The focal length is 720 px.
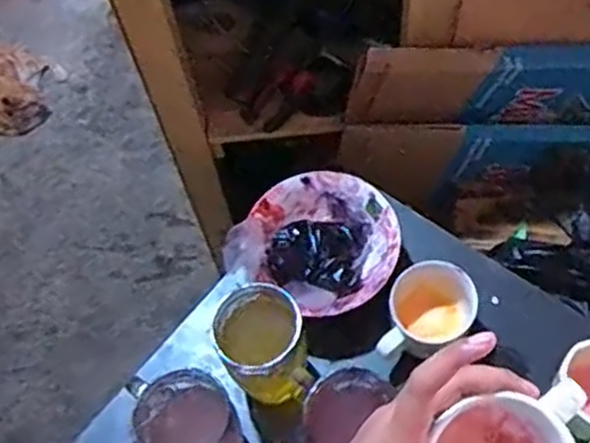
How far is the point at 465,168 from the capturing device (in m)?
0.89

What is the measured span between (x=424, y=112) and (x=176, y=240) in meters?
0.94

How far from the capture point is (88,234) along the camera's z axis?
5.738 ft

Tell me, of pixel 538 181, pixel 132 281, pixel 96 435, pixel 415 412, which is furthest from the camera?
pixel 132 281

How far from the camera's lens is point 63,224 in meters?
1.79

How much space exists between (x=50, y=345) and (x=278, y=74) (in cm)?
95.0

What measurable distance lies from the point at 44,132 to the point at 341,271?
1.37 meters

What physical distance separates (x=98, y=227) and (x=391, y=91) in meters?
1.13

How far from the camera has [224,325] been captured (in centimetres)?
64.1

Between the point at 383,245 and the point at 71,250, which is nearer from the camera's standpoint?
the point at 383,245

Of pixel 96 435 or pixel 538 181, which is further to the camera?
pixel 538 181

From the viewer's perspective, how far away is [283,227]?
29.51 inches

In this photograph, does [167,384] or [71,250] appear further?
[71,250]

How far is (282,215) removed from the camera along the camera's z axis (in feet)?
2.52

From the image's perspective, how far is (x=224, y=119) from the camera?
37.34 inches

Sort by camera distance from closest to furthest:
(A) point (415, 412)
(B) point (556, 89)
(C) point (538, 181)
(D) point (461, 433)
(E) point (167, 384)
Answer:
1. (A) point (415, 412)
2. (D) point (461, 433)
3. (E) point (167, 384)
4. (B) point (556, 89)
5. (C) point (538, 181)

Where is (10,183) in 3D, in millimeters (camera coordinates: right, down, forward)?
(-691, -97, 1875)

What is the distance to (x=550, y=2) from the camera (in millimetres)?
719

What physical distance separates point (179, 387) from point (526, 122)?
50.4 cm

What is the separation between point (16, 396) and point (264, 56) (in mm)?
1010

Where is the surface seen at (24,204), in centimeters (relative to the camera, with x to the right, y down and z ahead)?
(-65.5, -4.6, 187.1)

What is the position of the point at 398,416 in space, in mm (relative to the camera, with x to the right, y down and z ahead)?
(53, 98, 367)

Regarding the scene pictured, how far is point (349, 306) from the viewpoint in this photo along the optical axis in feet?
2.30
